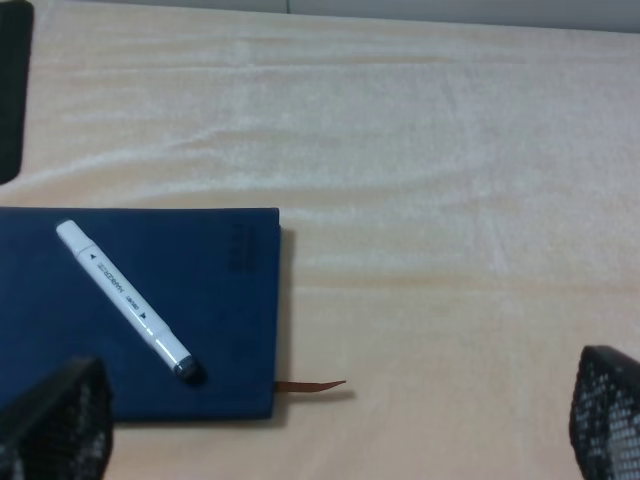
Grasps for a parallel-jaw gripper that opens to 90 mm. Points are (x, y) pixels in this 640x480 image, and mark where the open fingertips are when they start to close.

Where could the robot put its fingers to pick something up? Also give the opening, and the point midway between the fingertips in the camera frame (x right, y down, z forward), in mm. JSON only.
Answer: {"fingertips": [[97, 313], [147, 280]], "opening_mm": 37, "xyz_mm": [-130, 37, 398]}

